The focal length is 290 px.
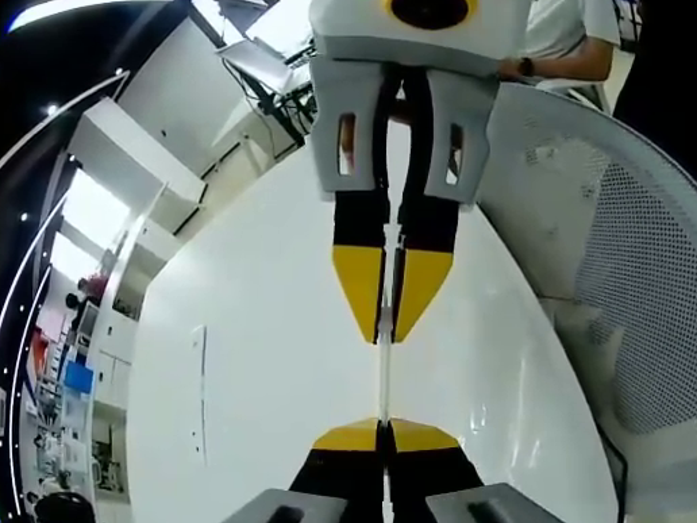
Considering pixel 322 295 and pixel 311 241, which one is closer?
pixel 322 295

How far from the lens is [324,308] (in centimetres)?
40.7

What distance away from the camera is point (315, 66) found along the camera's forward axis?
0.334 ft

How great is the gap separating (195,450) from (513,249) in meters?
0.643

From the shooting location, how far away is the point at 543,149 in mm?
225

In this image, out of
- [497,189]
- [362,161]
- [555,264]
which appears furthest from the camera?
[497,189]

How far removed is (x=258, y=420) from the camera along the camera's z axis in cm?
36.7

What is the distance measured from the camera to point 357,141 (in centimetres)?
11.5

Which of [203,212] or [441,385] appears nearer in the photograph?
[441,385]

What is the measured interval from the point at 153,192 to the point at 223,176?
3.560 ft

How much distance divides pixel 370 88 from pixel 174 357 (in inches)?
29.20

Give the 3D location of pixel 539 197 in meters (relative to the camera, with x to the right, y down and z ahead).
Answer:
(0.200, -0.073, 0.252)

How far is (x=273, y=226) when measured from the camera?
61.4 cm

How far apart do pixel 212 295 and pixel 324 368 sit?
0.403m

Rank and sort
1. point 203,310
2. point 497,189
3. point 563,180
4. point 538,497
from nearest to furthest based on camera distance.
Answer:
point 538,497, point 563,180, point 497,189, point 203,310

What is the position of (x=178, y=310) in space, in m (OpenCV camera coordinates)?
(-0.492, 0.127, 0.715)

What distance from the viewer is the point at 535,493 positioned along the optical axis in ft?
0.494

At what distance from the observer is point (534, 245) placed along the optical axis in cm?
27.5

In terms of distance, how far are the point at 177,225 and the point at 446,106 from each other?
4.418m

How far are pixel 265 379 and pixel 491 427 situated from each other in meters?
0.323

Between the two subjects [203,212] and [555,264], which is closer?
[555,264]

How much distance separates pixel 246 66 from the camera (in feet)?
2.146

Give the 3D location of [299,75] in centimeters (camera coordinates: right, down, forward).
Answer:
(-18.0, -62.2, 80.3)
